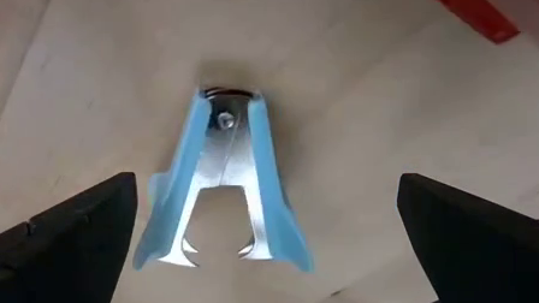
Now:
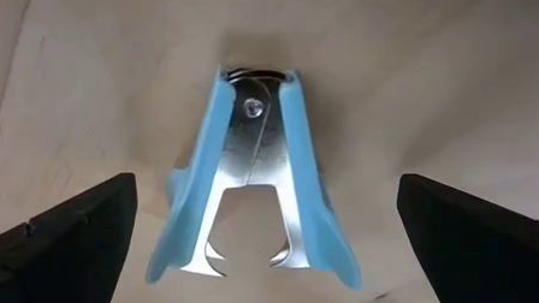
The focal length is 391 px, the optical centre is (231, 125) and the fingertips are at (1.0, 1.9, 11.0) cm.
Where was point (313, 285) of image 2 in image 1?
[276, 277]
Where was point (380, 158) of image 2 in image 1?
[335, 163]
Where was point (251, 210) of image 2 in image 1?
[222, 207]
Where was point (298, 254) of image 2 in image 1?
[262, 247]
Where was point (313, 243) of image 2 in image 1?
[275, 237]
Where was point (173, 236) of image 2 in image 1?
[155, 230]
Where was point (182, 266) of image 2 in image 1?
[161, 257]
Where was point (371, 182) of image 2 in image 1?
[326, 184]
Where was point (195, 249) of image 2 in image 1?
[173, 242]
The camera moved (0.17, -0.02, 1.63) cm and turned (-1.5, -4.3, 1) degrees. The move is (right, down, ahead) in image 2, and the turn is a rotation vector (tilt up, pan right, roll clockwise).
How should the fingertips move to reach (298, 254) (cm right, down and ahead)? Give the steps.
Same point in image 1: (262, 247)
Lens distortion: small
With the camera's turn undone = (262, 247) rotated by (1.5, 4.3, -1) degrees = (293, 236)
Parallax in y = 236 - 254 = -18 px
Pixels from centre = 236 - 125 = 111 px
Depth = (focal length × move down - pixels from centre × move ahead) / parallax = (391 × (-0.02) - 111 × 1.63) / (-18) = (-7.82 - 180.93) / (-18) = -188.75 / (-18) = 10.5 cm
Right of the camera = (x - centre x) × depth / focal length = (298 - 231) × 10.5 / 391 = 1.8 cm
Down from the camera = (y - centre y) × depth / focal length = (254 - 125) × 10.5 / 391 = 3.5 cm
Offset = (right, down, depth) - fingertips = (1.8, 3.5, 10.5) - (1.0, 1.9, 11.0) = (0.8, 1.6, -0.5) cm
Would the fingertips close on that exact spot? maybe
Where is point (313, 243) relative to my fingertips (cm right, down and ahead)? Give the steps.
Same point in image 1: (275, 237)
Lens distortion: small
With the camera's turn undone = (275, 237) rotated by (1.5, 4.3, -1) degrees = (306, 226)
Parallax in y = 226 - 243 = -17 px
Pixels from centre = 226 - 125 = 101 px
Depth = (focal length × move down - pixels from centre × move ahead) / parallax = (391 × (-0.02) - 101 × 1.63) / (-17) = (-7.82 - 164.63) / (-17) = -172.45 / (-17) = 10.1 cm
Right of the camera = (x - centre x) × depth / focal length = (313 - 231) × 10.1 / 391 = 2.1 cm
Down from the camera = (y - centre y) × depth / focal length = (243 - 125) × 10.1 / 391 = 3.0 cm
Offset = (right, down, depth) - fingertips = (2.1, 3.0, 10.1) - (1.0, 1.9, 11.0) = (1.1, 1.1, -0.9) cm
Would the fingertips close on that exact spot? yes
